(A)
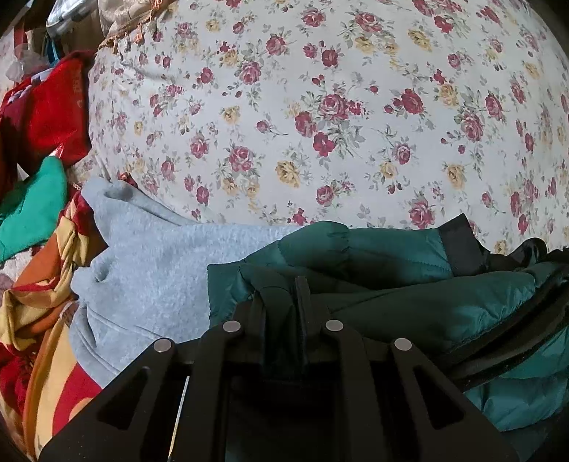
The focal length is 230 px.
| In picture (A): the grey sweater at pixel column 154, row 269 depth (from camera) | 0.20 meters |
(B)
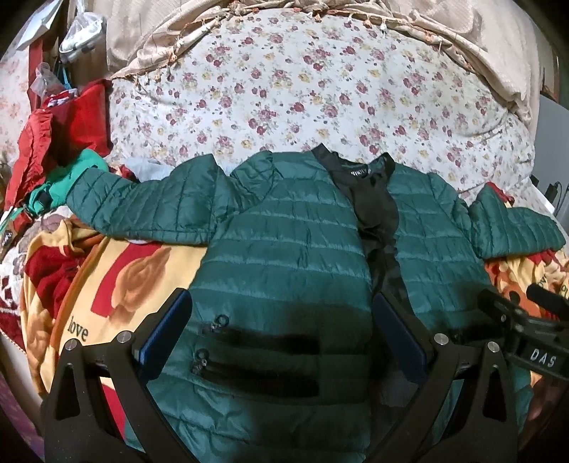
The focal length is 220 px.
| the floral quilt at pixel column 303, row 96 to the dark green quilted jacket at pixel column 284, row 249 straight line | 0.37 meters |
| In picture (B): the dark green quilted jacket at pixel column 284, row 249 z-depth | 0.28 meters |
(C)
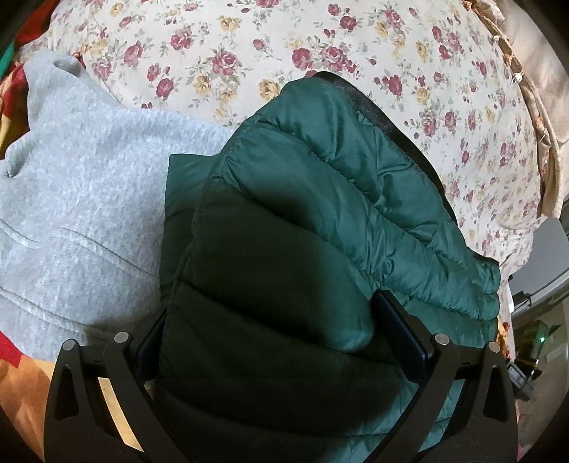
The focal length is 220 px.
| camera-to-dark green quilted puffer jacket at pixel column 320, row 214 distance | 0.10 meters |
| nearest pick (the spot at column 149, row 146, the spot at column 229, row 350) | the spot at column 229, row 350 |
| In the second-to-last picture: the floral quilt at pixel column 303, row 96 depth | 0.44 meters |
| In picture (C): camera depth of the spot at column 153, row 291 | 0.11 meters |
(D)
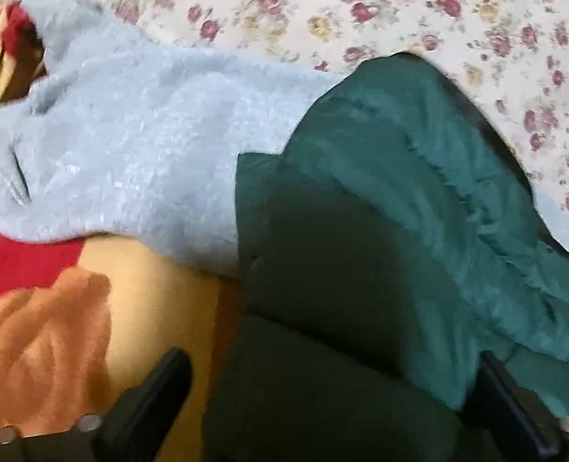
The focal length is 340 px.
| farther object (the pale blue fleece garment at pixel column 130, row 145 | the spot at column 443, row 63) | the spot at column 443, row 63 |
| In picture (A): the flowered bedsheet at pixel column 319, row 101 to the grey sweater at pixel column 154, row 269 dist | 0.24 meters |
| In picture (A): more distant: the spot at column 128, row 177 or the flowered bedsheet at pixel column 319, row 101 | the spot at column 128, row 177 |
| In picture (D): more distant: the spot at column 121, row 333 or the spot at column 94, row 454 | the spot at column 121, row 333 |
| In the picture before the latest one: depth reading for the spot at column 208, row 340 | 0.07 meters |
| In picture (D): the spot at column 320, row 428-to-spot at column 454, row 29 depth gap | 0.21 meters |
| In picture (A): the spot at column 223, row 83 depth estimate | 0.24 meters |
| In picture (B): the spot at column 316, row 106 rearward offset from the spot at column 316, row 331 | 0.25 meters |
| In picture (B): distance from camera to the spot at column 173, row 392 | 0.14 meters |
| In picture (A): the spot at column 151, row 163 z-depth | 0.27 meters |
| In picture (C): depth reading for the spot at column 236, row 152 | 0.09 meters |
